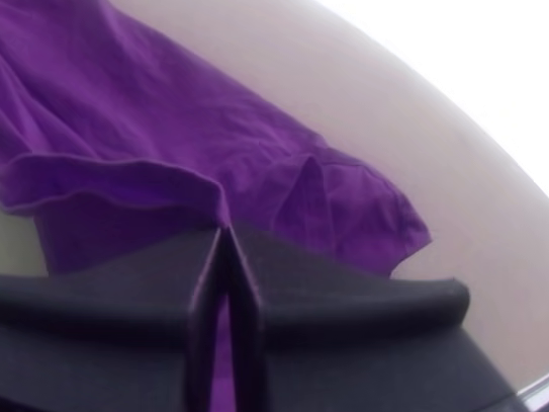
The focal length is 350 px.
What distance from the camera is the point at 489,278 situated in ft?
1.013

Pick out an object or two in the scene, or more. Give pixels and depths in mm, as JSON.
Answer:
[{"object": "shirt", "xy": [147, 89], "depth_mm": 277}]

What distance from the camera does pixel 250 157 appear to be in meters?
0.260

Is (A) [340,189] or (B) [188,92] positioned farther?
(B) [188,92]

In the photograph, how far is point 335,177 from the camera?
250mm

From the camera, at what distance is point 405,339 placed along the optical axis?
1.77 inches

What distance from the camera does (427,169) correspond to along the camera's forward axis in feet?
1.065

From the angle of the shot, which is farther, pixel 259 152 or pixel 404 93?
pixel 404 93

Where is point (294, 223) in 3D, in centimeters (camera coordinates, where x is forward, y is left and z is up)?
(23.8, -1.4, -1.2)

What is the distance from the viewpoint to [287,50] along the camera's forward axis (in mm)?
332

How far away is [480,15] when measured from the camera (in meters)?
0.412

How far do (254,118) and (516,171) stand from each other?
1.052 ft

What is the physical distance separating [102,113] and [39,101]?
0.065 metres

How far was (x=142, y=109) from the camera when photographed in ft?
0.886

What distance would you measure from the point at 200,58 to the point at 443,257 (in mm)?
303

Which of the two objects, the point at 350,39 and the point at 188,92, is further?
the point at 350,39

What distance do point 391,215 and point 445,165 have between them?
0.128 metres

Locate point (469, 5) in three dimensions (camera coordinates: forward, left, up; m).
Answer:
(0.413, -0.320, 0.287)
